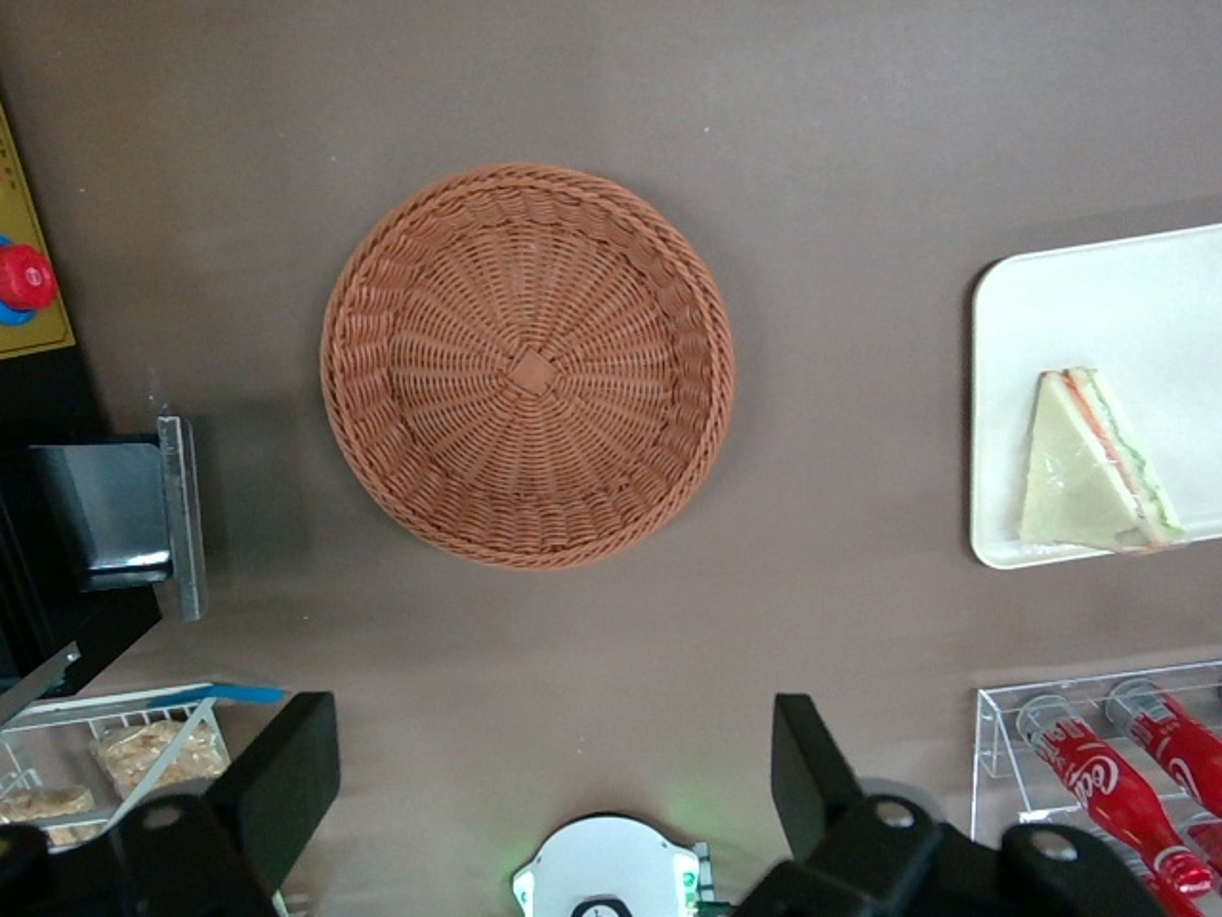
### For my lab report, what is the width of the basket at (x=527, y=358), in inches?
11.4 inches

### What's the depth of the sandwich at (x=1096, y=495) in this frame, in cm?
55.4 centimetres

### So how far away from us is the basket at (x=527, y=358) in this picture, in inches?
21.9 inches

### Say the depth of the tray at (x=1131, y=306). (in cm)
57.3 centimetres

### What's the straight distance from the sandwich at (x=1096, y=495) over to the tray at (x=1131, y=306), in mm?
153 millimetres

